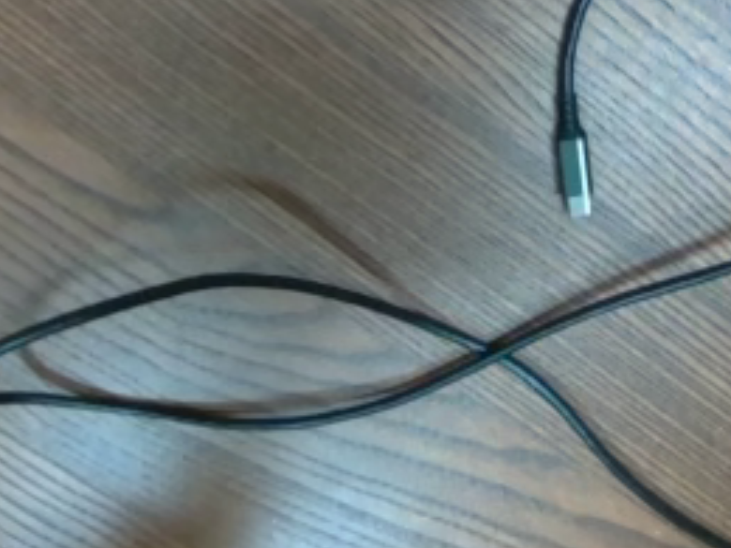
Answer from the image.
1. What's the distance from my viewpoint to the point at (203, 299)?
roughly 35.8 cm
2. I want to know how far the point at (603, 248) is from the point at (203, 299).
roughly 15.4 cm
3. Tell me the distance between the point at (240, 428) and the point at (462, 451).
roughly 9.0 cm
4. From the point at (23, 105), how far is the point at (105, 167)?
roughly 3.6 cm
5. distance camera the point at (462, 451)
roughly 36.5 cm
